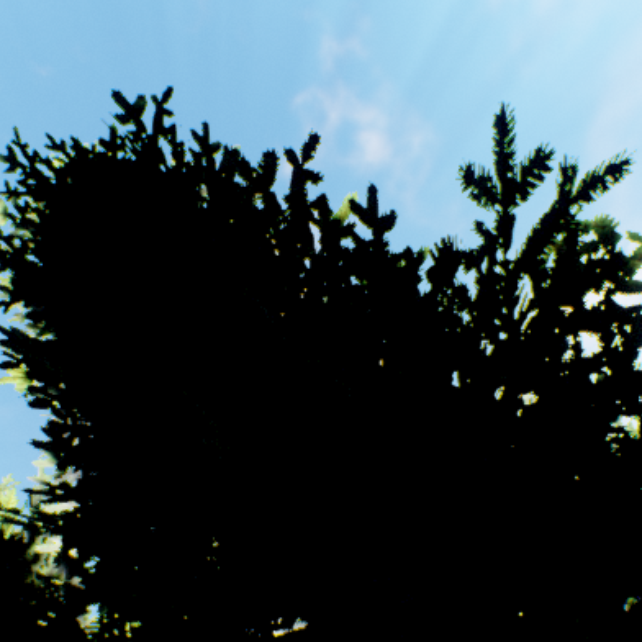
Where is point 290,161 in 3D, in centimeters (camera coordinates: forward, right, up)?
(381, -22, 108)

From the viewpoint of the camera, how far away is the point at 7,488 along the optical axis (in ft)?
34.3

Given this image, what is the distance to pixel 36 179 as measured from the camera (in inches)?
279

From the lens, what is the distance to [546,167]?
2215 mm

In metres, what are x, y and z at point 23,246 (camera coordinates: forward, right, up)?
(4.99, -2.81, 0.69)

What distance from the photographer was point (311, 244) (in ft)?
15.9

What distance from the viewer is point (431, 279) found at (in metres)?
2.46

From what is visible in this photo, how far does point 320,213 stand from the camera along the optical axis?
3801 mm

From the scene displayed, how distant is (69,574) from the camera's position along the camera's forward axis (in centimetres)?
311

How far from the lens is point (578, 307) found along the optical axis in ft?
9.54

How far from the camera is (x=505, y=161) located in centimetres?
239

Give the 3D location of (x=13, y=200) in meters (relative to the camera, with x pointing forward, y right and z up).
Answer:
(7.20, -4.14, 1.59)
